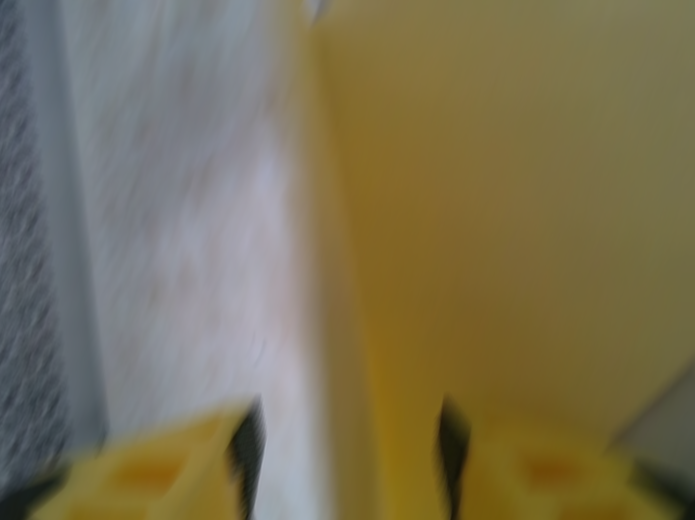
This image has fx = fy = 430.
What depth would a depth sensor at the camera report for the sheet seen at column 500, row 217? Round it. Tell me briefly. It's roughly 9 cm from the lens.
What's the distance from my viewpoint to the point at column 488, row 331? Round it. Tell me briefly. 10 cm.
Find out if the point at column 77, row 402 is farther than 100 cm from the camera no
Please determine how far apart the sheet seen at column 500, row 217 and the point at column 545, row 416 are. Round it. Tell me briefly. It's about 4 cm.
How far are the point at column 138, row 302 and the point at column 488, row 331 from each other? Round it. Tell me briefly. Just about 32 cm.
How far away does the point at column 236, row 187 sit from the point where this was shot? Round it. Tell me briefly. The point at column 236, row 187 sits about 19 cm away.
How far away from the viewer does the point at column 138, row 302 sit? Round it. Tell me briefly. Approximately 34 cm.
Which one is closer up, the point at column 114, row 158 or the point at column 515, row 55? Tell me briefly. The point at column 515, row 55 is closest.
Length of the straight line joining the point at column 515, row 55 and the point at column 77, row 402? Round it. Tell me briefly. I'd say 65 cm.
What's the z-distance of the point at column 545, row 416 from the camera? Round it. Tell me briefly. 9 cm from the camera.
